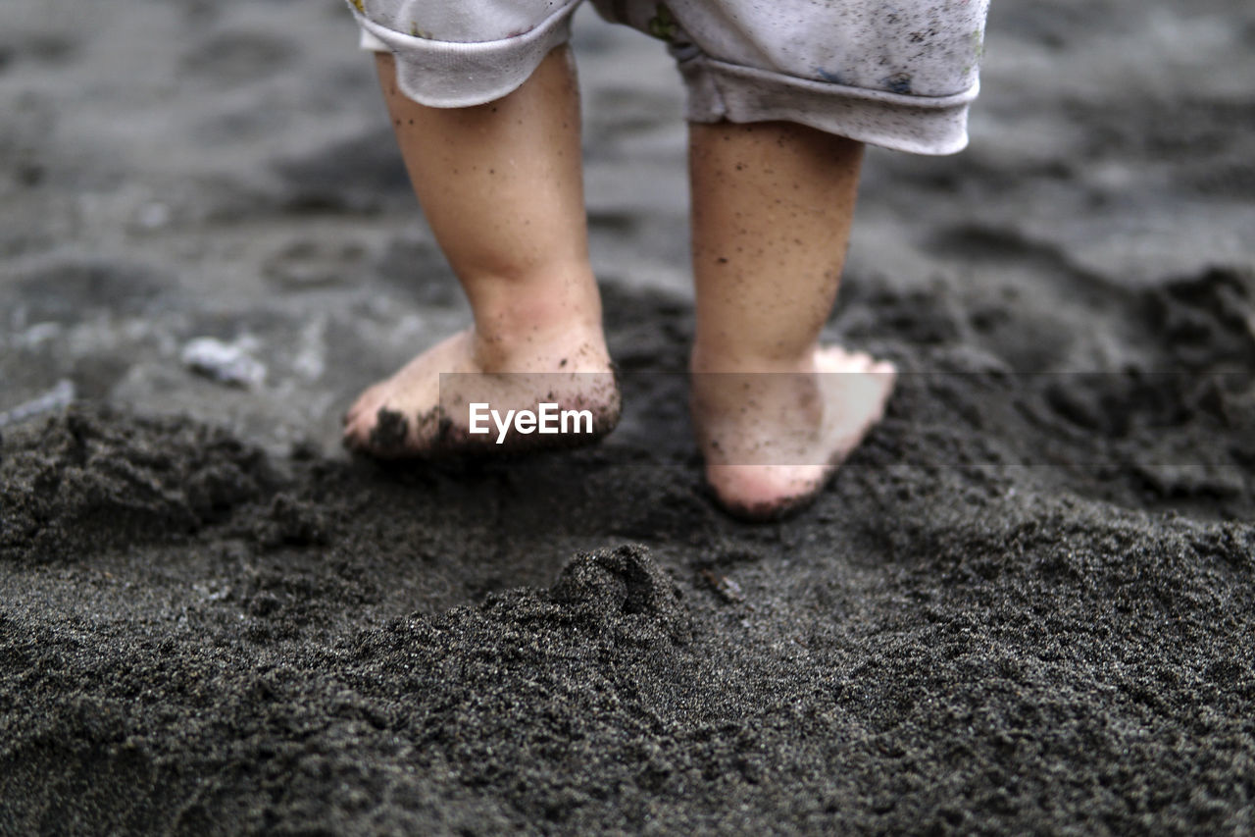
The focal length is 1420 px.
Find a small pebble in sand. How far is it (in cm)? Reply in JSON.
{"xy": [224, 362], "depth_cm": 69.2}
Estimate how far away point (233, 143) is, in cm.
88.6
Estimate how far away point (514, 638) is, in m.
0.491
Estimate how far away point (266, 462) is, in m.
0.626
